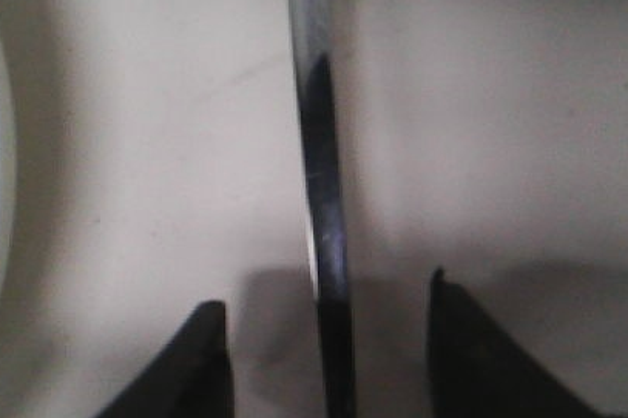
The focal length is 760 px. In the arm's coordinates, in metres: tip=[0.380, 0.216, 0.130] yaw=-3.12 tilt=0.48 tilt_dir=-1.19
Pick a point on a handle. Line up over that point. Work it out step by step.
Handle: pixel (310, 68)
Spot straight below the gripper: (348, 338)
Offset right in the image ≈ -0.005 m
Offset up in the image ≈ 0.046 m
Image right, in the arm's axes = (cos(yaw), sin(yaw)) = (cos(-3.12), sin(-3.12)) = (-1.000, -0.022)
Image up, in the arm's axes = (-sin(yaw), cos(yaw)) = (0.022, -1.000)
Move = offset right * image right + offset up * image up = -0.005 * (-1.000, -0.022) + 0.046 * (0.022, -1.000) = (0.006, -0.046) m
Target = tip + move = (0.380, 0.216) + (0.006, -0.046) = (0.386, 0.170) m
Distance to move = sqrt(0.006^2 + (-0.046)^2) = 0.046 m
Lined up before moving (within 0.02 m)? 0.046 >= 0.02, so no
